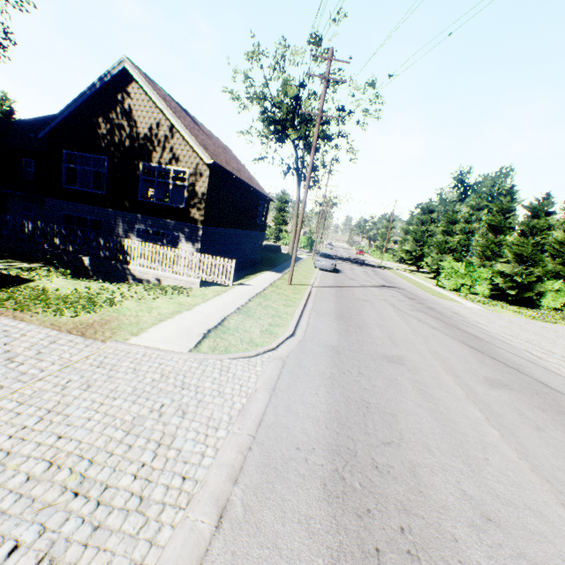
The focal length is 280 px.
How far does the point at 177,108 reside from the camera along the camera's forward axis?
17.3 m

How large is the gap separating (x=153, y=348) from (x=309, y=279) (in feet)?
46.1

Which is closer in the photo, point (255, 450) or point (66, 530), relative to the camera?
point (66, 530)

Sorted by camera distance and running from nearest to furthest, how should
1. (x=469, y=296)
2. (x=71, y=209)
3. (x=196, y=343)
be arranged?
(x=196, y=343) → (x=71, y=209) → (x=469, y=296)

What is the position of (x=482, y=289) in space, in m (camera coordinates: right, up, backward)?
(19.62, -0.65, -27.72)

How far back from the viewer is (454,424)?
537 cm

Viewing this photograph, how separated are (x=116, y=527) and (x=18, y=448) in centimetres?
168

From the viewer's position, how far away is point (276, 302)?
11672 mm

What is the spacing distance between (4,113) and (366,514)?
58.0 meters

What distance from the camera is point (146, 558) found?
2482mm

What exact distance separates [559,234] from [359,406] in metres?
37.3

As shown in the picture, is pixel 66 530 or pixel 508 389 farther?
pixel 508 389

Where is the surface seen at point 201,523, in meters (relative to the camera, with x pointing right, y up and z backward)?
(-0.81, -2.43, -2.84)

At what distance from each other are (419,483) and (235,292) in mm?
9418

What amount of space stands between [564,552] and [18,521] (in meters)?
5.73

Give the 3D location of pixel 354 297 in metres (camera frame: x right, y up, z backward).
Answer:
(4.15, -0.84, -16.31)

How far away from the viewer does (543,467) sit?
4.60 metres

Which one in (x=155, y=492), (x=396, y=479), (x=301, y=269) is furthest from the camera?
(x=301, y=269)

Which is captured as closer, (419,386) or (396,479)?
(396,479)

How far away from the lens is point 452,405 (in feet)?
19.8

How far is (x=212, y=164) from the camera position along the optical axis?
1504cm

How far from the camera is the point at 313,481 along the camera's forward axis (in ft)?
11.7

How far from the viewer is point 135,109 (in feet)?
50.4
